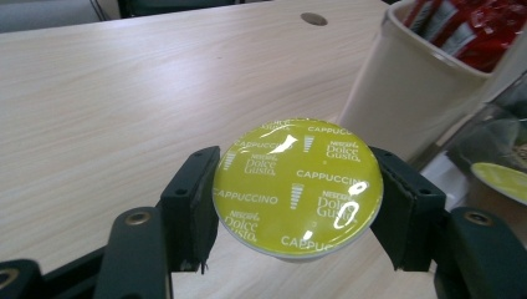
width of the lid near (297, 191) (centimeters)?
4.9 centimeters, roughly.
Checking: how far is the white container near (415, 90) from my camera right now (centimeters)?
It's about 15.4 centimeters away.
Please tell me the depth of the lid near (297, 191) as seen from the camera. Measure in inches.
Somewhere near 3.0 inches.
